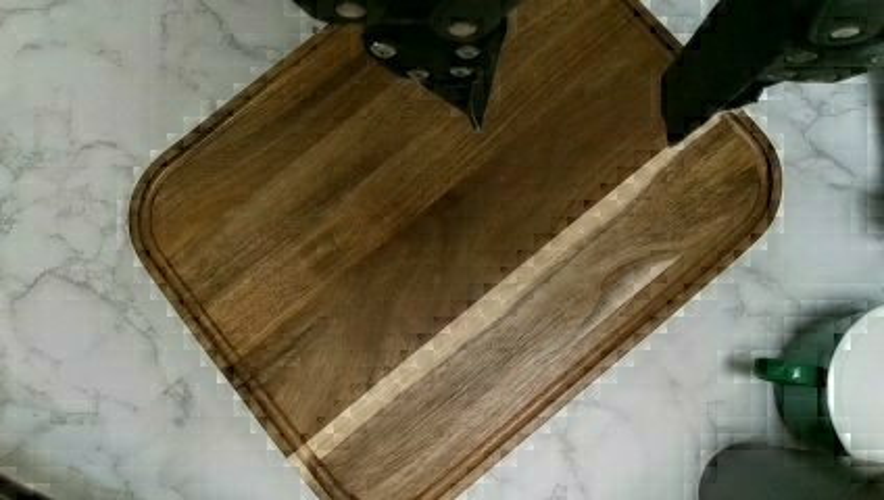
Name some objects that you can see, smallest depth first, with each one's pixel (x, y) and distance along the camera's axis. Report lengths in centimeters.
- green mug: [818, 386]; 39.0 cm
- wooden cutting board: [399, 294]; 44.2 cm

